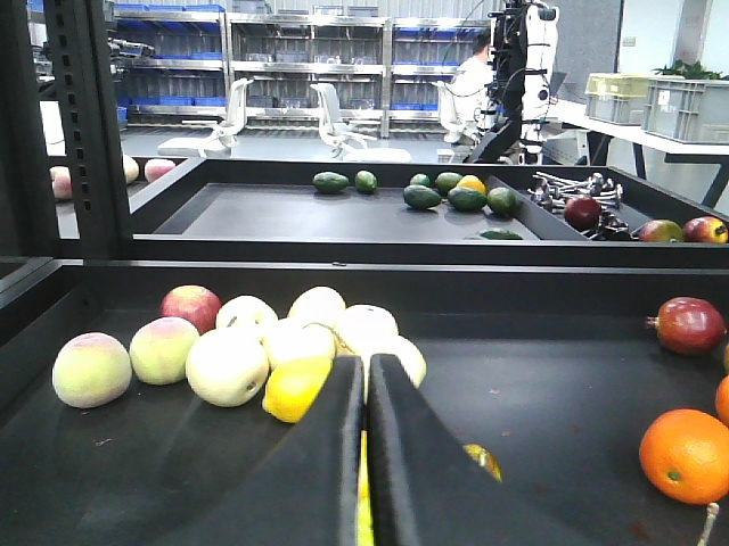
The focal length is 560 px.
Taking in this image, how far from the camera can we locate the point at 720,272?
83.3 cm

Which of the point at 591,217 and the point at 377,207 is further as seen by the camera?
the point at 377,207

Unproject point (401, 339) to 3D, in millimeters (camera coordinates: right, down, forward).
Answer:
(43, 92, 618)

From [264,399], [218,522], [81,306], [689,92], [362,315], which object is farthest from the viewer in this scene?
[689,92]

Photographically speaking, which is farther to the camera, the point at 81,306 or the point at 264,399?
the point at 81,306

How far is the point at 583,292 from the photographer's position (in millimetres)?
835

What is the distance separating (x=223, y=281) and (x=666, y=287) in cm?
64.7

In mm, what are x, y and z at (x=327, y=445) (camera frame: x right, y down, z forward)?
(-5, 27, 80)

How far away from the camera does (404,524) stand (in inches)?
2.42

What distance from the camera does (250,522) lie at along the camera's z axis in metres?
0.061

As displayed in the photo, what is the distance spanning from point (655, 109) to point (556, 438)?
215.7 centimetres

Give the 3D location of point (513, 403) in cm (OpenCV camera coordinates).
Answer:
(16.8, 16.5, 63.0)

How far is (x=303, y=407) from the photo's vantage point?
560mm

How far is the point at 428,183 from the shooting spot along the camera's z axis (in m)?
1.517

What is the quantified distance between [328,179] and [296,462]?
1435 millimetres

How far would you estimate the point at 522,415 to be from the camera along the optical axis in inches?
23.99

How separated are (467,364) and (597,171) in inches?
43.02

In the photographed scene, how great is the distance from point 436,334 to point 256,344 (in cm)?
27.3

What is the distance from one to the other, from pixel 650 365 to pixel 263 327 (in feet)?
1.603

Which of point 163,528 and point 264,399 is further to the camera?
point 264,399

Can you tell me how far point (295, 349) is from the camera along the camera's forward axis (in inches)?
24.47

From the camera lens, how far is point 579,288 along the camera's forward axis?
833mm

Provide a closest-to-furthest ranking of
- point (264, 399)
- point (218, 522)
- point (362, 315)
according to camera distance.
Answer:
point (218, 522)
point (264, 399)
point (362, 315)
